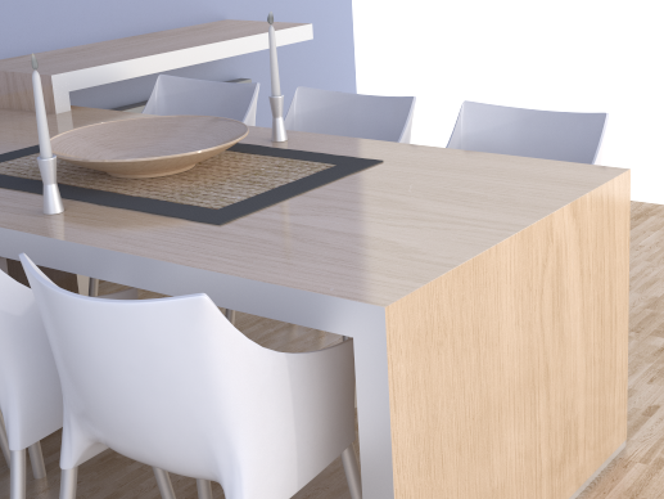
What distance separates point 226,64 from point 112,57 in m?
1.01

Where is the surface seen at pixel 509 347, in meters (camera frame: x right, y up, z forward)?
(0.35, -0.19, 2.24)

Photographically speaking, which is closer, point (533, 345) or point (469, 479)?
point (469, 479)

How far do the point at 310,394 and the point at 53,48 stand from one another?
2.55m

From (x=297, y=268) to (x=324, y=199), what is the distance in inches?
17.8

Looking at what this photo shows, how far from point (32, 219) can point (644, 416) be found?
1621mm

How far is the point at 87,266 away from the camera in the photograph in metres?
2.31

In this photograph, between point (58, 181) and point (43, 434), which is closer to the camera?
point (43, 434)

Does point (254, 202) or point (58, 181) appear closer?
point (254, 202)

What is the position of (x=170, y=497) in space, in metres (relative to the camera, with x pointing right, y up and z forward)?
(-0.36, -0.55, 2.59)

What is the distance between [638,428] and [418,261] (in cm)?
114

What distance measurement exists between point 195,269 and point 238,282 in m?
0.10

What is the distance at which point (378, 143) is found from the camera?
301cm

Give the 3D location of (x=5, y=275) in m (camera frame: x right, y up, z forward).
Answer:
(-0.60, -0.05, 2.18)

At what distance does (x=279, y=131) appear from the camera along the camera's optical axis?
308 centimetres

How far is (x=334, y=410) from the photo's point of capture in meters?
2.07

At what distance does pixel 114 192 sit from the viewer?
2668mm

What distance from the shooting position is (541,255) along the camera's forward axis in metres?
2.30

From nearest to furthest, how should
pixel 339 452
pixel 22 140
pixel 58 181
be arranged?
pixel 339 452 < pixel 58 181 < pixel 22 140

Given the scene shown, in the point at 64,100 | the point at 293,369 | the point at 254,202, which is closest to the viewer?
the point at 293,369

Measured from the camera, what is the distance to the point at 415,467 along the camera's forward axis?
2020 mm

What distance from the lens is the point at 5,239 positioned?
2454mm

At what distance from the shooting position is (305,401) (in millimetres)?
1994
